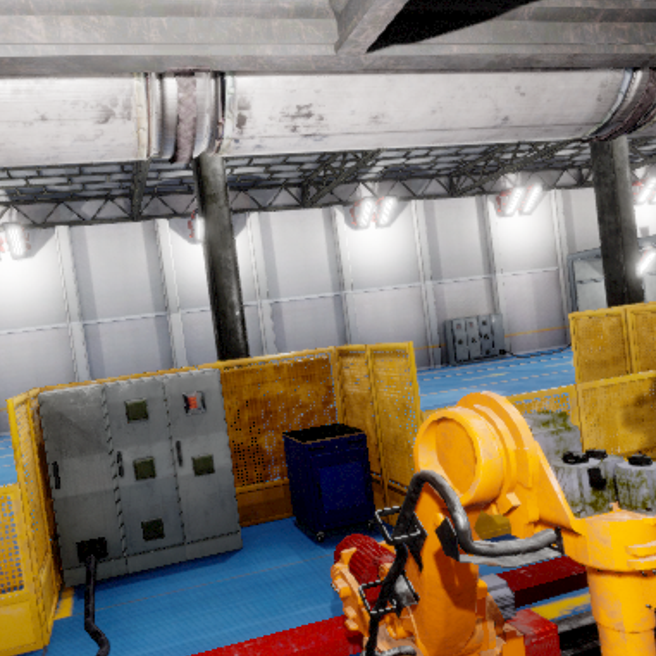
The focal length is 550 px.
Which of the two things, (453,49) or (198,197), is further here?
(198,197)

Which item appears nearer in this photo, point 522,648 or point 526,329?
point 522,648

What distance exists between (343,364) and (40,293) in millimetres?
17582

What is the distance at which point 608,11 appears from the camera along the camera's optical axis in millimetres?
2358

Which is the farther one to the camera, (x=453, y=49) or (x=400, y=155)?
(x=400, y=155)

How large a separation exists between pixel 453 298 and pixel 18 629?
25.4 metres

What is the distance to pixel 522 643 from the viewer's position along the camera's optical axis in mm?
3014

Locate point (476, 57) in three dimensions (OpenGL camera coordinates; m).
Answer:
(0.50, 0.96, -2.14)

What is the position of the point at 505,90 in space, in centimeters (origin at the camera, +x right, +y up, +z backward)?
(67, 93, -237)

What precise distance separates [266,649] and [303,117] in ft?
9.77

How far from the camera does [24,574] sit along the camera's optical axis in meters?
4.43

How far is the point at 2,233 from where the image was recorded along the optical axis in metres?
20.3

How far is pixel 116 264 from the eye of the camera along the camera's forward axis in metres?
21.9

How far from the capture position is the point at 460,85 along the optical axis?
228cm

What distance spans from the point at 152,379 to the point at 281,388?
197 cm

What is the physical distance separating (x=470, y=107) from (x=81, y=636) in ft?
16.9

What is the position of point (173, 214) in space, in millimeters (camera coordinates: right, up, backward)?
(-6682, 4778, -22904)

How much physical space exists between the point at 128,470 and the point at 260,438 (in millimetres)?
1969

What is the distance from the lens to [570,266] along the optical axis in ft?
92.9

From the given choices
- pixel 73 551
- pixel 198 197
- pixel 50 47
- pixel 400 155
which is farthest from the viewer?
pixel 400 155

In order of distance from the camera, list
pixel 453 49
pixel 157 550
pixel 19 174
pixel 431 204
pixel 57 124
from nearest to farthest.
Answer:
pixel 57 124
pixel 453 49
pixel 157 550
pixel 19 174
pixel 431 204

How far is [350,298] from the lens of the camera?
84.1ft

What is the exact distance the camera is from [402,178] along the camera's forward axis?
27242mm
